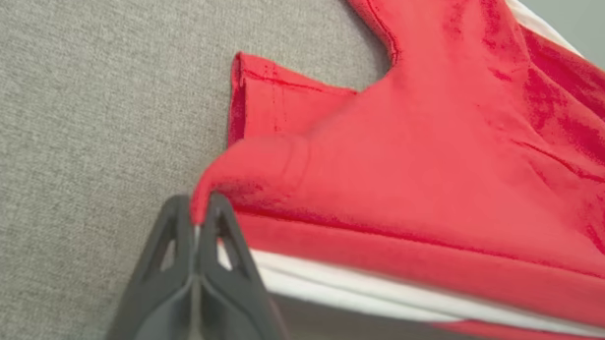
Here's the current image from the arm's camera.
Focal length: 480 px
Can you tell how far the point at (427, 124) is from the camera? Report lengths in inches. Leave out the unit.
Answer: 9.8
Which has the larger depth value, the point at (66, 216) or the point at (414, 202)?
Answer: point at (414, 202)
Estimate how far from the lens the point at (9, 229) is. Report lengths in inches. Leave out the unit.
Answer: 4.9
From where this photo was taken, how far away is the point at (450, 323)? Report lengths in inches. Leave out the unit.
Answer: 7.9
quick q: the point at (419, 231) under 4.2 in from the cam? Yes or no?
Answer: No.
